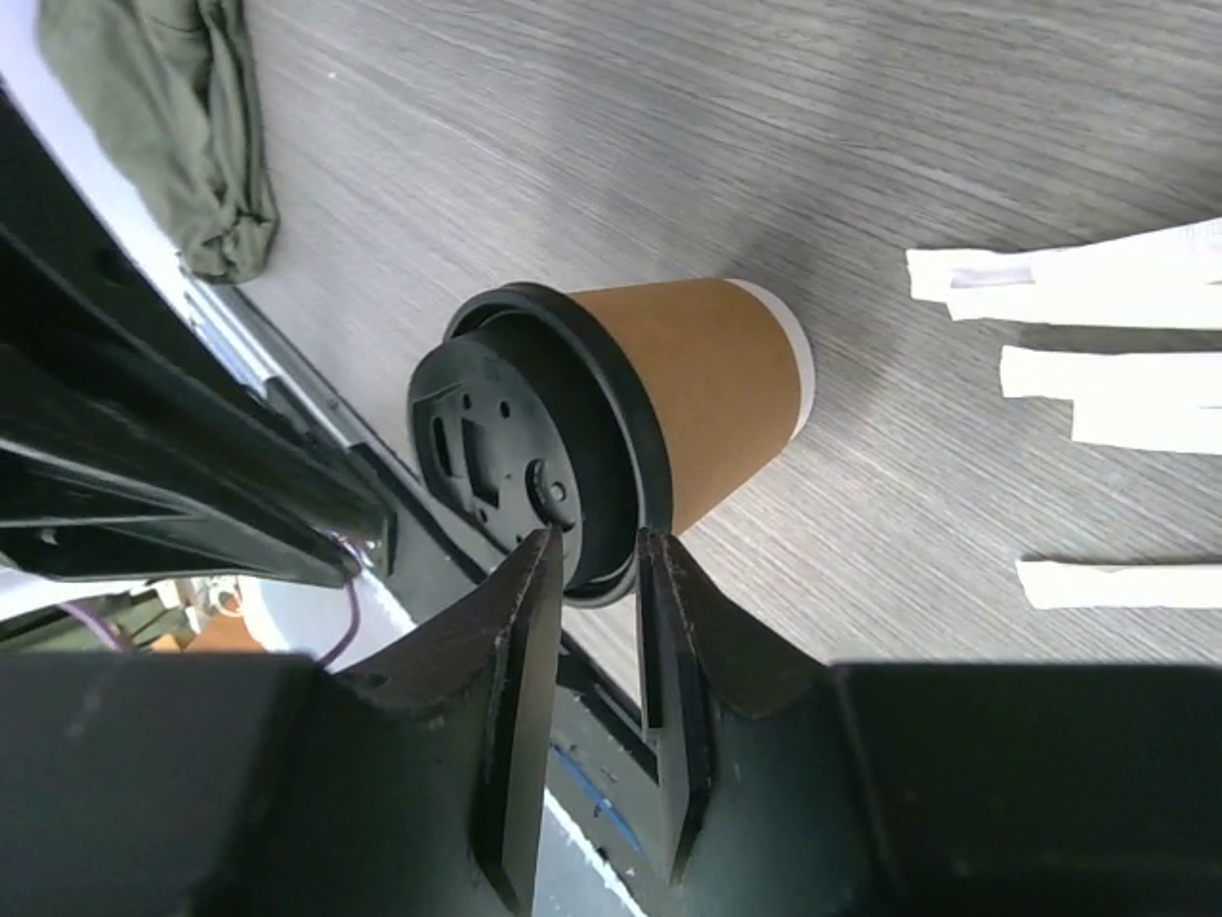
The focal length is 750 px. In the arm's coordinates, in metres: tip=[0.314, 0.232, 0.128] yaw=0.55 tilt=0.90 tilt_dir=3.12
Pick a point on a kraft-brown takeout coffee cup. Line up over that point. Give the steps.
Kraft-brown takeout coffee cup: at (600, 415)
Spot straight below the gripper: (885, 407)
Gap right in the image ≈ -0.025 m
Gap up in the image ≈ 0.015 m
Image right, in the arm's axes = (cos(yaw), sin(yaw)) = (cos(0.55), sin(0.55)) = (0.853, 0.523)
Image up, in the arm's axes = (-sin(yaw), cos(yaw)) = (-0.523, 0.853)
Move = gap right × image right + gap up × image up = -0.025 × (0.853, 0.523) + 0.015 × (-0.523, 0.853) = (-0.029, 0.000) m
Target = tip + move = (0.314, 0.232) + (-0.029, 0.000) = (0.285, 0.232) m
Distance to move = √((-0.029)² + 0.000²) = 0.029 m
Lined up before moving (within 0.02 m)? 0.029 ≥ 0.02, so no
